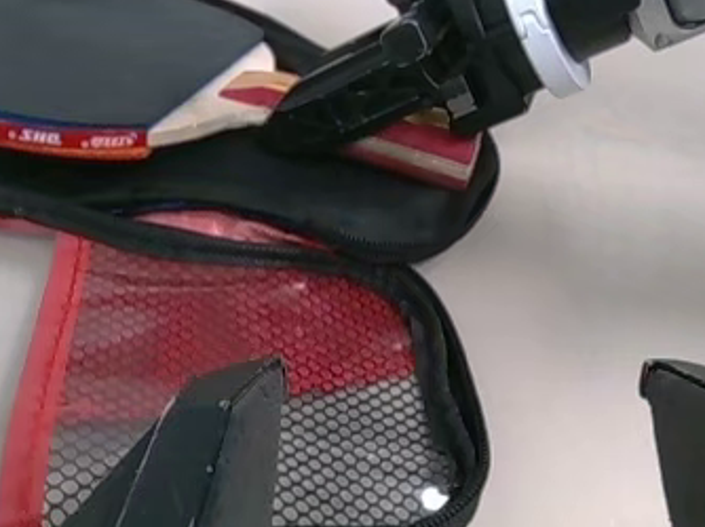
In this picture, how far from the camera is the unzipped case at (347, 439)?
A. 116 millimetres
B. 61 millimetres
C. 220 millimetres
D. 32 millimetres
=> C
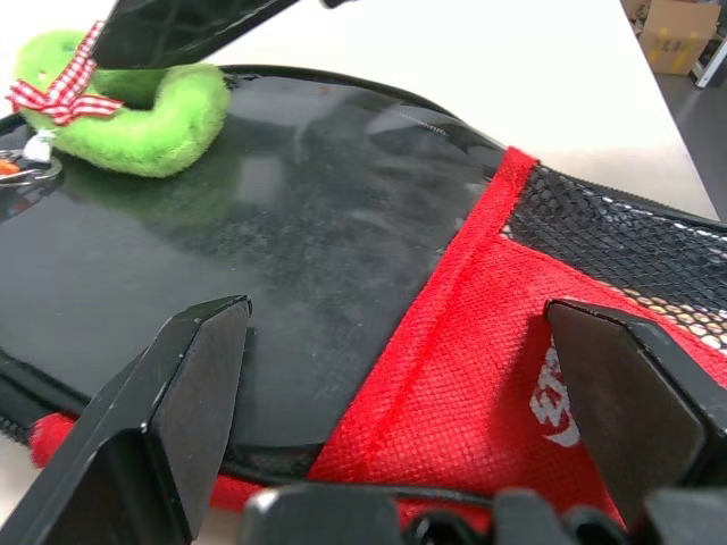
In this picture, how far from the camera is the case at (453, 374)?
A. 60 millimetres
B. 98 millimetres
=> B
